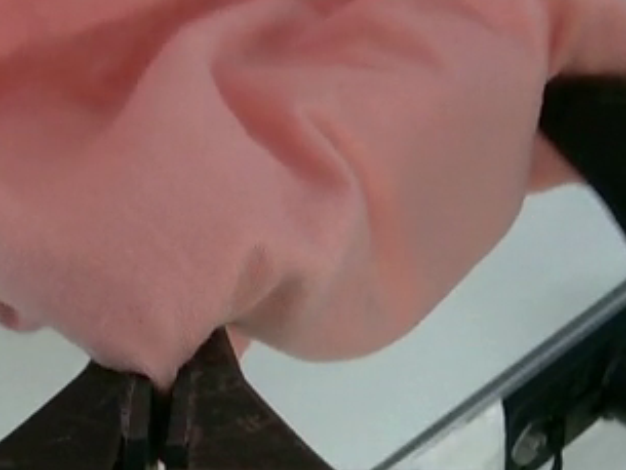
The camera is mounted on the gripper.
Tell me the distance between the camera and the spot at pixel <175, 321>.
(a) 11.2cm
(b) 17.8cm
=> a
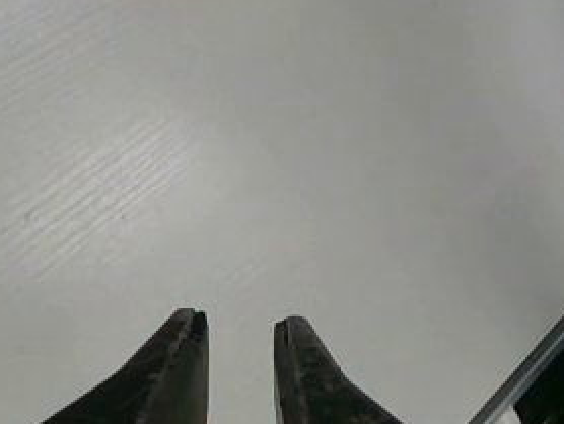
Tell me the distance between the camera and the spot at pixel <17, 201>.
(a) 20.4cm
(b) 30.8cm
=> b
